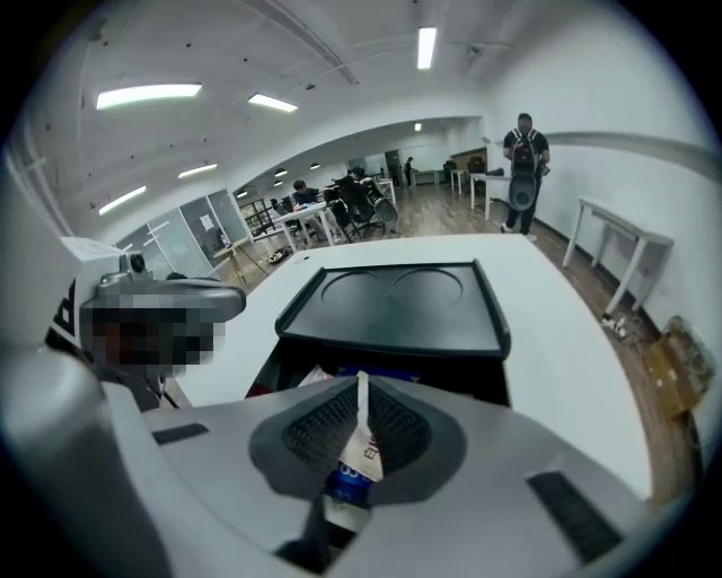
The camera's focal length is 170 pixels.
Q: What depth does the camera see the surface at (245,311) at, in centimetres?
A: 40 cm.
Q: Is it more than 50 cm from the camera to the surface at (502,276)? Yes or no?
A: No.
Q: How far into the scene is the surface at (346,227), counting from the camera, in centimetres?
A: 273 cm.
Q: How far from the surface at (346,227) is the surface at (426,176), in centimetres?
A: 409 cm.
